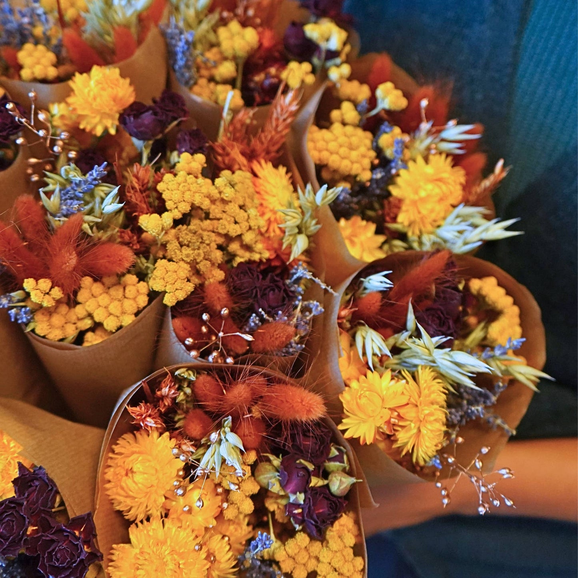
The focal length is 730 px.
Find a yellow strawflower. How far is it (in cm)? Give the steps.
Location: (421, 416)
Endpoints: (418, 465), (426, 366)
Size in pixels = √((426 − 418)² + (465 − 366)²) = 99 px
Actual size ≈ 5.3 cm
Distance = focal length × actual size ÷ size in pixels = 730 × 5.3 ÷ 99 = 39.1 cm
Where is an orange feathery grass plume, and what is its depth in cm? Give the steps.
Location: (264, 139)
Endpoints: (217, 167), (300, 99)
Size in pixels = √((300 − 217)² + (167 − 99)²) = 107 px
Actual size ≈ 6.2 cm
Distance = focal length × actual size ÷ size in pixels = 730 × 6.2 ÷ 107 = 42.3 cm
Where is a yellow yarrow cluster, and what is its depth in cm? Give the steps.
Location: (113, 300)
Endpoints: (76, 300), (148, 299)
Size in pixels = √((148 − 76)² + (300 − 299)²) = 72 px
Actual size ≈ 3.6 cm
Distance = focal length × actual size ÷ size in pixels = 730 × 3.6 ÷ 72 = 36.5 cm
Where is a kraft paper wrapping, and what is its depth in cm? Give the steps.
Location: (122, 425)
Endpoints: (99, 466), (353, 453)
Size in pixels = √((353 − 99)² + (466 − 453)²) = 254 px
Actual size ≈ 12.5 cm
Distance = focal length × actual size ÷ size in pixels = 730 × 12.5 ÷ 254 = 35.9 cm
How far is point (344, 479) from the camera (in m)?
0.367
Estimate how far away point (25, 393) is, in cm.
40.1
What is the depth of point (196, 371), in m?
0.373
